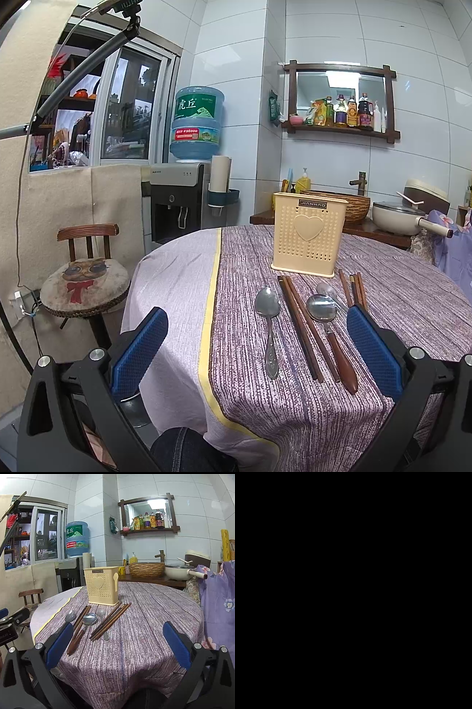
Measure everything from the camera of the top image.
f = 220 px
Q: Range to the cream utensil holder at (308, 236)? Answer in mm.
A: 407 mm
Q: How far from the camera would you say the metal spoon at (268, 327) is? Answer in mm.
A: 262 mm
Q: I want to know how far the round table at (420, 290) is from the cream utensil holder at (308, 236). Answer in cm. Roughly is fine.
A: 27 cm
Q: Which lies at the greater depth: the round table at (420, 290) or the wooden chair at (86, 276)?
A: the wooden chair
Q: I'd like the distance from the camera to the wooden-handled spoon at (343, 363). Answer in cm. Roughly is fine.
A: 19 cm
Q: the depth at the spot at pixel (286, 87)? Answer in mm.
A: 1266 mm
